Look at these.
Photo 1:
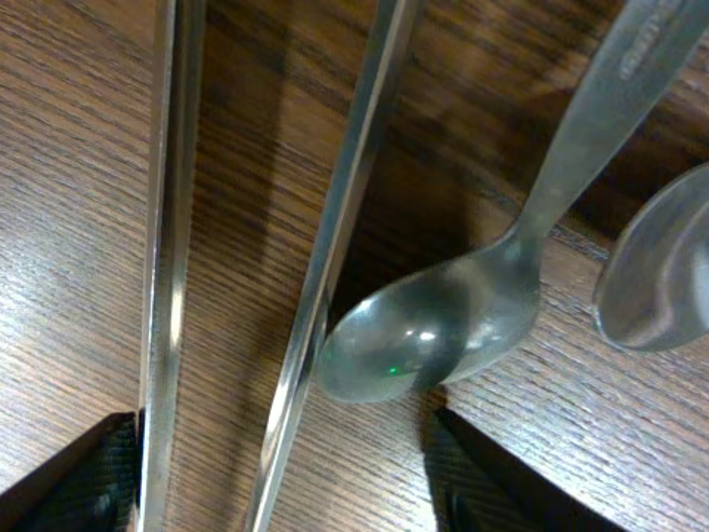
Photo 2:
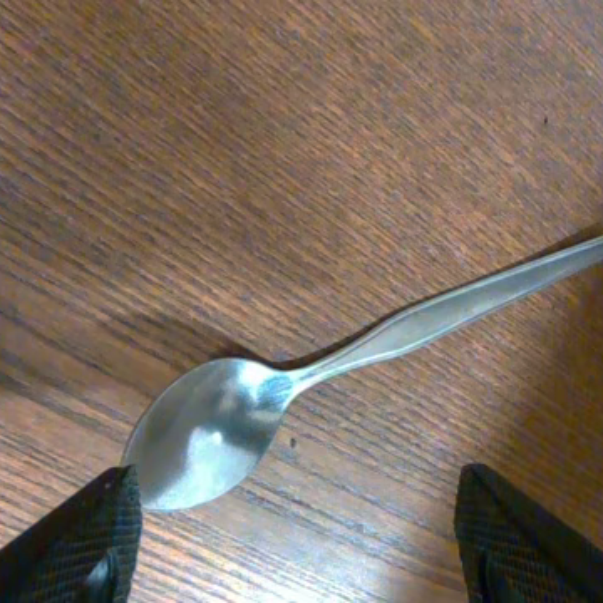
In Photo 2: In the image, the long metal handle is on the right.
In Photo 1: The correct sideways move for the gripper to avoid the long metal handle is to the right.
